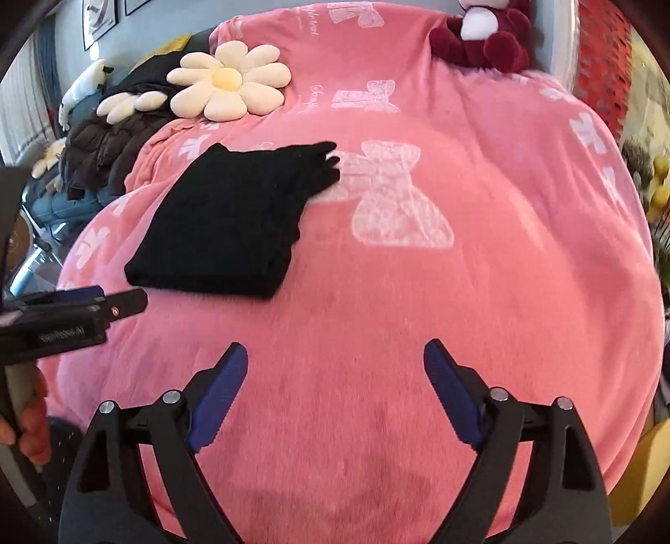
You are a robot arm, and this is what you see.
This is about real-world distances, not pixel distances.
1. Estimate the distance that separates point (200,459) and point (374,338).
6.5 inches
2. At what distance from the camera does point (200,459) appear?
5.2 inches
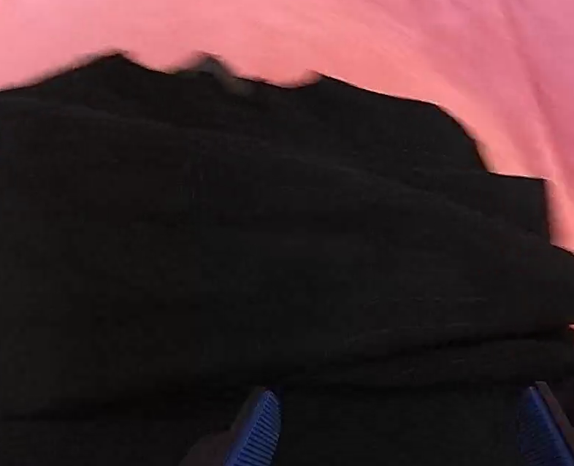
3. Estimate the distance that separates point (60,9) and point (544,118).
18.8 inches
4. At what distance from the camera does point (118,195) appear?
7.7 inches
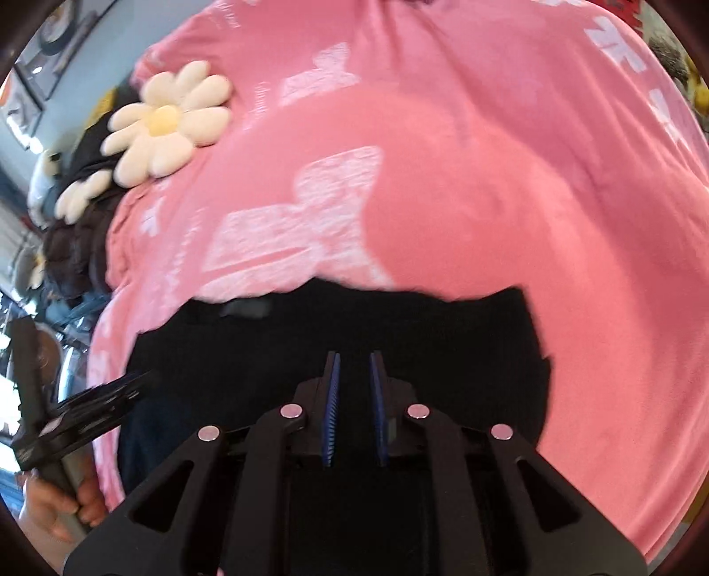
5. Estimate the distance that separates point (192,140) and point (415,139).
29.3 inches
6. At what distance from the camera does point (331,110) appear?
16.2 inches
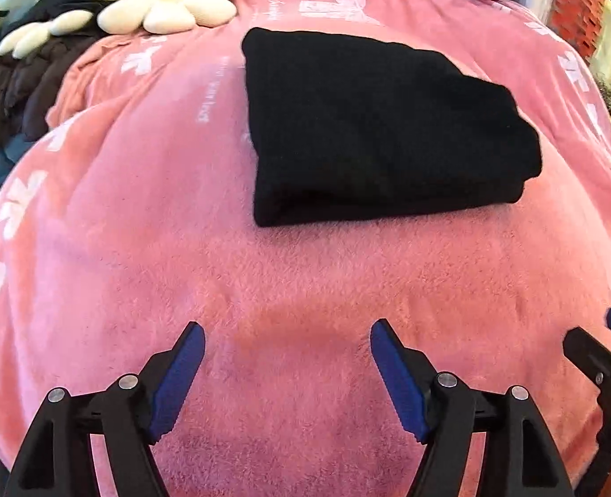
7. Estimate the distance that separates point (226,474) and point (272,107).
8.1 inches
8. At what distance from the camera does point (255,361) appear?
4.7 inches
